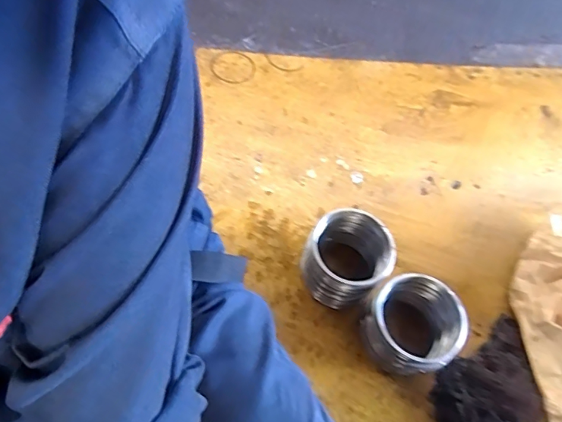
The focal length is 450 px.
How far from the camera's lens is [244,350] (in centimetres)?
44.1

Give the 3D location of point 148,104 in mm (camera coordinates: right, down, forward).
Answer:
(-53, -42, 179)

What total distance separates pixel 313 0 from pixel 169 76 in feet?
4.741

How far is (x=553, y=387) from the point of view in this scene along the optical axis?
801 millimetres

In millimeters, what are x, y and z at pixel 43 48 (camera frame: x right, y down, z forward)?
(-79, -54, 149)

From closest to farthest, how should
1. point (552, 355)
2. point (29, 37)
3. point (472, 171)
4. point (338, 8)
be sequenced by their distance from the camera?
point (29, 37), point (552, 355), point (472, 171), point (338, 8)

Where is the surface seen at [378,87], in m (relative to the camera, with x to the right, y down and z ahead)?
(0.275, -0.349, 1.268)

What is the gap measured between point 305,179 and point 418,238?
0.300 meters

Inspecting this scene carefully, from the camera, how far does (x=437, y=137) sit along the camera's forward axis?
3.874 feet

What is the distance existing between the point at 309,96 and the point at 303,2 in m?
0.434

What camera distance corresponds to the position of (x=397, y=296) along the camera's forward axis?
94.7cm

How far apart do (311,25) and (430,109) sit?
0.474 m

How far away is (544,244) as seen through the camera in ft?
3.107

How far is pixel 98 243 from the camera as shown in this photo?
0.196 meters

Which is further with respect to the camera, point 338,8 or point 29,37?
point 338,8

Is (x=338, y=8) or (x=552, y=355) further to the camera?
(x=338, y=8)

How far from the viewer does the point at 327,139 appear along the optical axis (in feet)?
3.857

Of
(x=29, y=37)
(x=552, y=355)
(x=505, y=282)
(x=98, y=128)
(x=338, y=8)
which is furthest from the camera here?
(x=338, y=8)

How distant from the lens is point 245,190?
3.527 feet

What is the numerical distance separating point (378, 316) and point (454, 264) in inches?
12.01

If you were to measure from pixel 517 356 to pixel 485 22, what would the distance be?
1119 millimetres

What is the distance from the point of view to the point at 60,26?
0.148 metres

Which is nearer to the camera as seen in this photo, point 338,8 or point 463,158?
point 463,158
